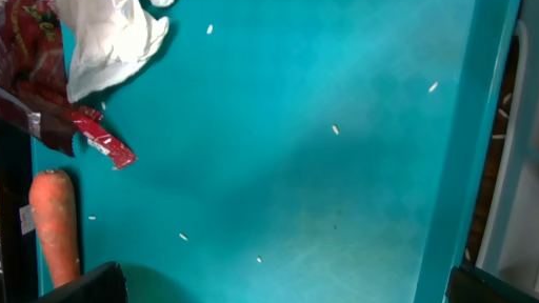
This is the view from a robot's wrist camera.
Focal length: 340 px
Suppose the orange carrot is slid to the right in the camera's view while the gripper stays still. Relative to the gripper, is the orange carrot moving away from it or toward it? Toward it
Would a block dropped immediately to the image-left of the white tissue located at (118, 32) crowd the space between the white tissue and the red wrapper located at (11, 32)? Yes
Which direction, as seen by the camera, would carry the red wrapper toward the white tissue rather than away from it: left or right? Right
Which direction of camera yaw, left or right, would take the orange carrot farther from the middle of the image? Right
